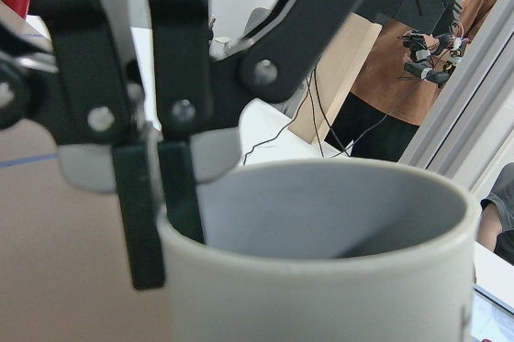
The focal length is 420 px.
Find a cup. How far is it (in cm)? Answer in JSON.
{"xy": [346, 249], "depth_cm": 17.4}
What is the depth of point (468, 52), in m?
0.453
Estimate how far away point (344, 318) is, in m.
0.094
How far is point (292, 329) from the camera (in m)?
0.095
